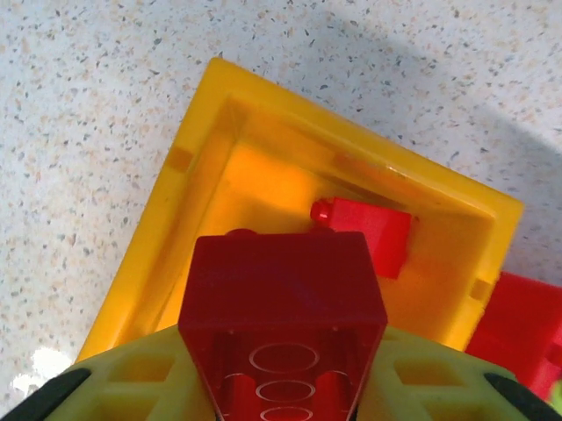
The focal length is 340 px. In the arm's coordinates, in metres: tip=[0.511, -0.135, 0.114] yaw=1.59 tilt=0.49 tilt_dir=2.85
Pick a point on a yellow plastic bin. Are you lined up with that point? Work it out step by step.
Yellow plastic bin: pixel (180, 210)
Spot straight below the gripper: (285, 335)
Gap right in the image ≈ -0.030 m
Gap up in the image ≈ 0.035 m
Image right, in the arm's axes = (cos(yaw), sin(yaw)) = (cos(1.59), sin(1.59)) = (-0.019, 1.000)
Image up, in the arm's axes = (-sin(yaw), cos(yaw)) = (-1.000, -0.019)
Move = gap right × image right + gap up × image up = -0.030 × (-0.019, 1.000) + 0.035 × (-1.000, -0.019) = (-0.034, -0.031) m
New position = tip + move = (0.511, -0.135) + (-0.034, -0.031) = (0.477, -0.166) m
Length of the move = √((-0.034)² + (-0.031)²) = 0.046 m
Lined up (within 0.02 m)? 0.046 ≥ 0.02, so no
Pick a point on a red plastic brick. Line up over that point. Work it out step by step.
Red plastic brick: pixel (281, 281)
Spot straight below the gripper: (285, 335)
Gap right in the image ≈ -0.006 m
Gap up in the image ≈ 0.022 m
Image right, in the arm's axes = (cos(yaw), sin(yaw)) = (cos(1.59), sin(1.59)) = (-0.019, 1.000)
Image up, in the arm's axes = (-sin(yaw), cos(yaw)) = (-1.000, -0.019)
Move = gap right × image right + gap up × image up = -0.006 × (-0.019, 1.000) + 0.022 × (-1.000, -0.019) = (-0.022, -0.006) m
New position = tip + move = (0.511, -0.135) + (-0.022, -0.006) = (0.489, -0.141) m
Length of the move = √((-0.022)² + (-0.006)²) = 0.023 m
Lined up before the move (within 0.02 m)? 0.023 ≥ 0.02, so no
